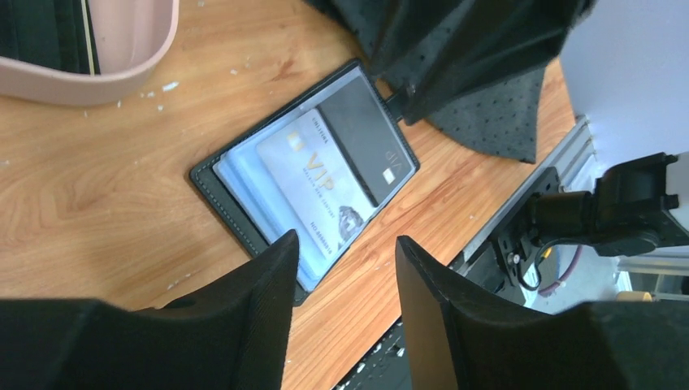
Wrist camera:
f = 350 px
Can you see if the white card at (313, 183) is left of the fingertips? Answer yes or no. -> yes
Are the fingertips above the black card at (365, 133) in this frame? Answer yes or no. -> no
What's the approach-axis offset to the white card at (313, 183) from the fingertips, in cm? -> 7.1 centimeters
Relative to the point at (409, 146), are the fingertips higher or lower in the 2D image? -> lower
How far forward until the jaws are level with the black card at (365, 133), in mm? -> 122 millimeters
